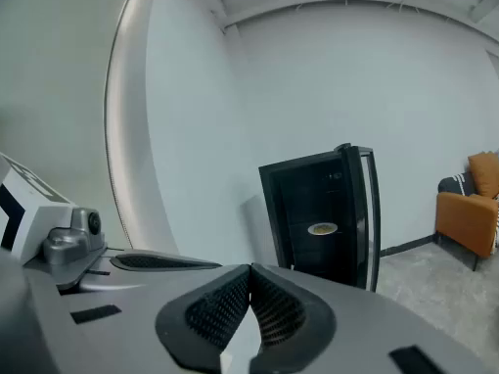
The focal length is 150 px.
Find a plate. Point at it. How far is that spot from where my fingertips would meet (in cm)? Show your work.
Where the fingertips would meet: at (240, 258), depth ≈ 10.7 cm
Plate: at (323, 228), depth ≈ 73.2 cm
Forward = object depth - fingertip depth = 73.2 - 10.7 = 62.5 cm
Right of the fingertips ≈ 40.2 cm
Down from the fingertips ≈ 15.9 cm
Distance = √(forward² + right² + down²) = √(62.5² + 40.2² + 15.9²) = 76.0 cm
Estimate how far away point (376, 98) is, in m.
0.97
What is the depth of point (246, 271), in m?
0.10
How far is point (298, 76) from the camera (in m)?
1.15
